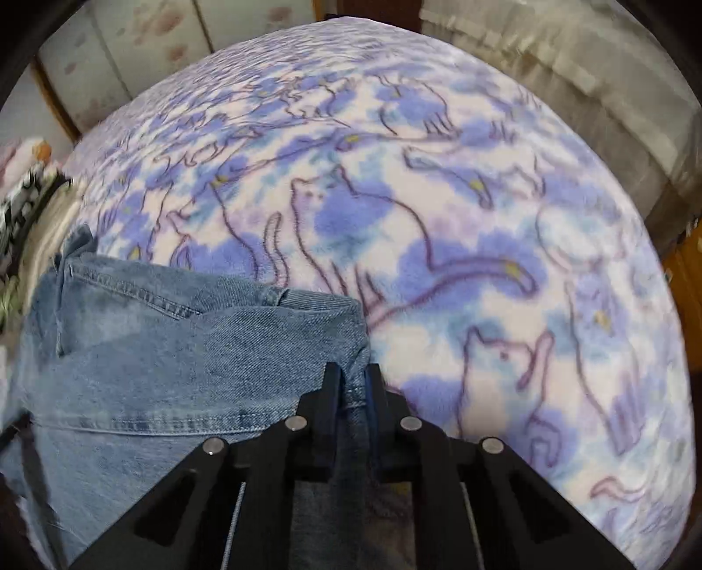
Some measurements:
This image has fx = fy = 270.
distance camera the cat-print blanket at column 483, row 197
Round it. 14 centimetres
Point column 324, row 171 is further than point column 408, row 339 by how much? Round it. 5 centimetres
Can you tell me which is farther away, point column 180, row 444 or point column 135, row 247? Point column 135, row 247
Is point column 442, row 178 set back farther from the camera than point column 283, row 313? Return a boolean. True
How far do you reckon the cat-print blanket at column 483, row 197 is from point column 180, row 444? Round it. 22 centimetres
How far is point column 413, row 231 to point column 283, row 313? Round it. 8 centimetres
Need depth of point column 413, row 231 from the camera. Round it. 13 centimetres
